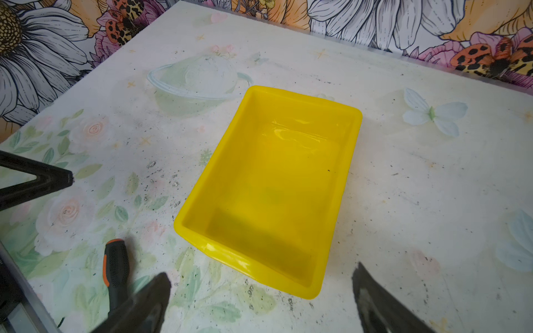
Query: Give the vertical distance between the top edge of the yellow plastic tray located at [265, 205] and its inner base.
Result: about 7 centimetres
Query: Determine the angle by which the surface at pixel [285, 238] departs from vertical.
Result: about 90°
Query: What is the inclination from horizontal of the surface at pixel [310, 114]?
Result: about 90°
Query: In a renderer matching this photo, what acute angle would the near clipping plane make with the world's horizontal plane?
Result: about 28°
